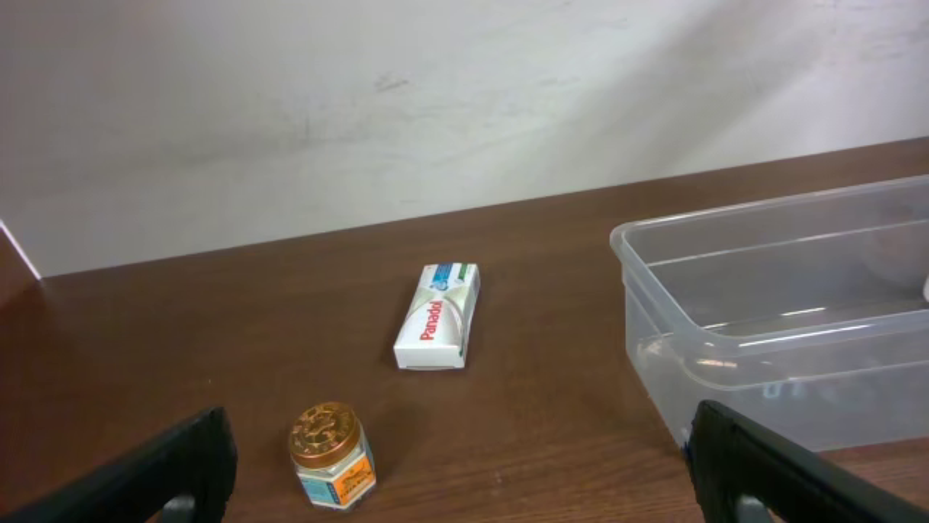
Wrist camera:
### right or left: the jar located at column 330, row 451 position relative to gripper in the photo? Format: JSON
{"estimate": "left"}

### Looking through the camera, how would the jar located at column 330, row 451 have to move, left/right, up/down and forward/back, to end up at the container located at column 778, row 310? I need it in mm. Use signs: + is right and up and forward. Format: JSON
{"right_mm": 305, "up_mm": 64, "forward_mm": 102}

